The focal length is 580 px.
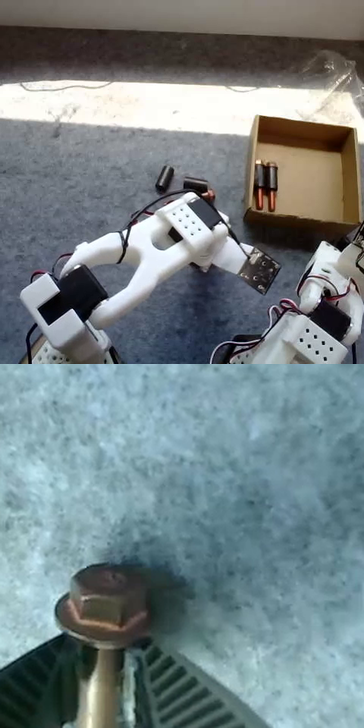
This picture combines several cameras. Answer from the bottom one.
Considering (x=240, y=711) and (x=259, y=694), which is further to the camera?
(x=259, y=694)

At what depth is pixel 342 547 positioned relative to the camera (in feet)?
0.39

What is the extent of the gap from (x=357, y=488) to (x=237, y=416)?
0.086 feet

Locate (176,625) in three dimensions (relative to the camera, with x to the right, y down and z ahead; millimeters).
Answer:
(-1, 17, 126)

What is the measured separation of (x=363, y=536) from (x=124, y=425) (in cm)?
5.0

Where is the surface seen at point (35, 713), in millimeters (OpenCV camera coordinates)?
(-25, 29, 98)

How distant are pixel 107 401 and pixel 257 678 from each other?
0.221 feet

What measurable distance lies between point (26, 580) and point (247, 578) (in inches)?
1.83

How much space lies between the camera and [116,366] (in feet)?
0.34

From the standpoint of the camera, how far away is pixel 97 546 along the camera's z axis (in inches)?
4.68

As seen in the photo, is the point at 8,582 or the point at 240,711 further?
the point at 8,582

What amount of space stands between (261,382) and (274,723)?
0.246 ft

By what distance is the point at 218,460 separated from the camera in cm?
11.1

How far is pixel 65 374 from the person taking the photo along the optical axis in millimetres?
106

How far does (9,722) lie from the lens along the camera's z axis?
0.10m

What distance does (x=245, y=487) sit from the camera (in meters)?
0.11

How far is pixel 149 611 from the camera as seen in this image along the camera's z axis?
0.12m

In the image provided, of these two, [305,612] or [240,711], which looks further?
[305,612]

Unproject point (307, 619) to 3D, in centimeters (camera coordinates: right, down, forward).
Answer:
(2.6, 1.5, 12.4)

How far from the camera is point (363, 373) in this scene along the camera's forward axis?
0.346 feet
